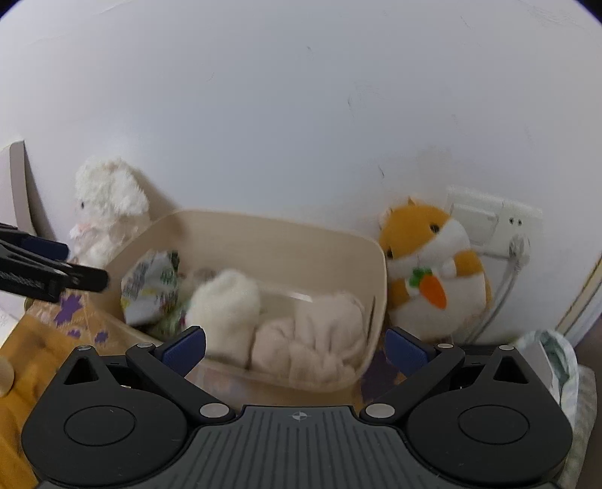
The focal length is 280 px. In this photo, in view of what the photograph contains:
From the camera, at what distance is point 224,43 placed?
25.0 centimetres

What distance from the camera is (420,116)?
0.27m

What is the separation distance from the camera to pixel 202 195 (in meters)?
0.39

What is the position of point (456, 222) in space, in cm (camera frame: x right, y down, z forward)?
(19.0, -5.0, 29.7)

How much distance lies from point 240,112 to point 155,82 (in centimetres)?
13.6

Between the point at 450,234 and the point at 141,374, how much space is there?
1.040ft

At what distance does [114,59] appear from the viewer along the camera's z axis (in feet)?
0.85

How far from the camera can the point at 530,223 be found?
31.1cm

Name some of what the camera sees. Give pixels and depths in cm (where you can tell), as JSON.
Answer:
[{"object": "beige bin", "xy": [282, 233], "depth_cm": 36.0}, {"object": "crumpled bag", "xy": [553, 361]}, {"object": "white plush", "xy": [230, 305], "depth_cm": 25.2}, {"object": "fluffy white lamb toy", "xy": [105, 214], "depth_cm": 30.8}, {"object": "crinkled snack packet", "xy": [151, 290], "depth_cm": 28.6}, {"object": "wall socket", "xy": [500, 233], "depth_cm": 33.1}]

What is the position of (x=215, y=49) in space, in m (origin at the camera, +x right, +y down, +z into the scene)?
(-0.099, -0.258, 0.255)

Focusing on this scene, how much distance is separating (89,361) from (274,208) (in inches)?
13.08

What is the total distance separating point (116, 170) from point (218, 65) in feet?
0.63

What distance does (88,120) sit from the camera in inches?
12.66

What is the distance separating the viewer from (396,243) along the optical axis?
305 mm

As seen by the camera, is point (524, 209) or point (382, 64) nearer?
point (382, 64)

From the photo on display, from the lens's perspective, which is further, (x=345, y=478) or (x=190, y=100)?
(x=190, y=100)

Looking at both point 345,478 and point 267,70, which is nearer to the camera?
point 345,478

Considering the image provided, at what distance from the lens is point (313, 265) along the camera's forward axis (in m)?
0.37
